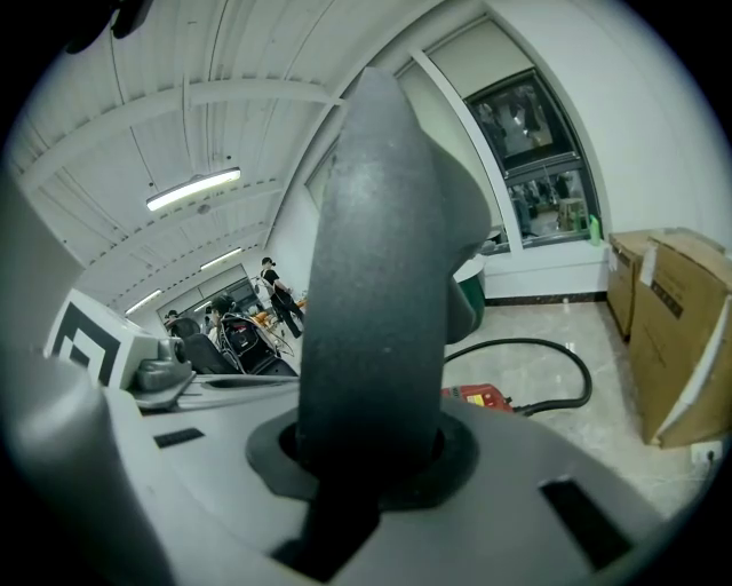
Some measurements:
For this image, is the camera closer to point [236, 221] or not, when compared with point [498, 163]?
no
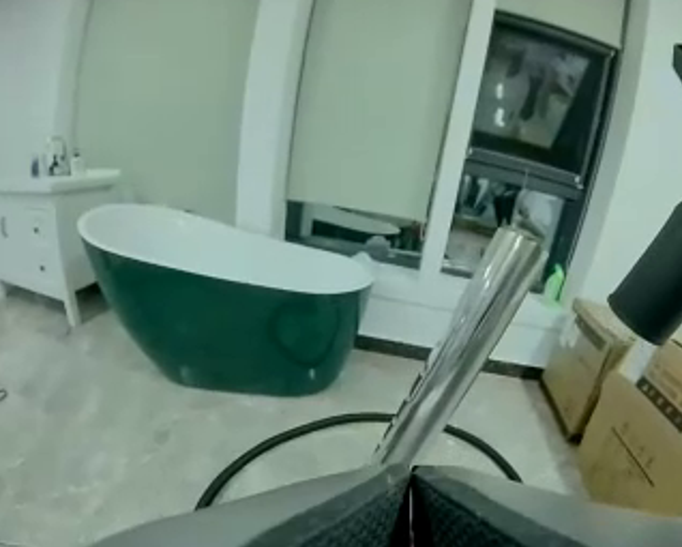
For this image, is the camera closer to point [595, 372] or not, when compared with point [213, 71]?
yes
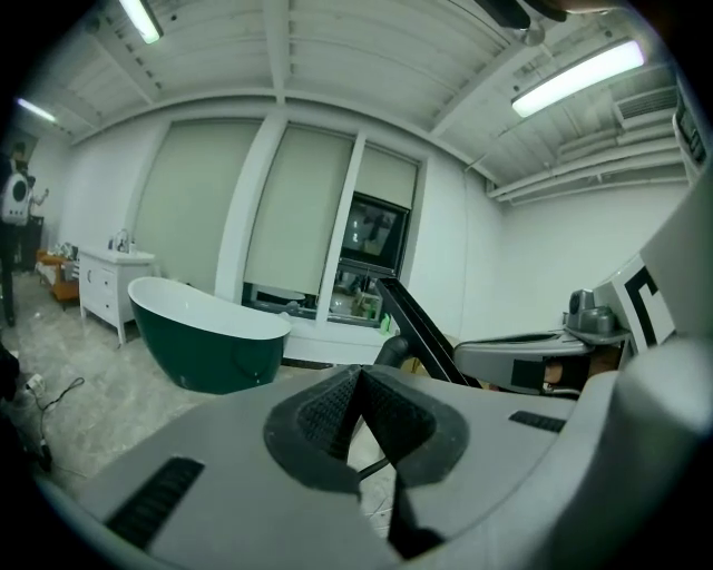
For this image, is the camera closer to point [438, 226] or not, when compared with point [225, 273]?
no
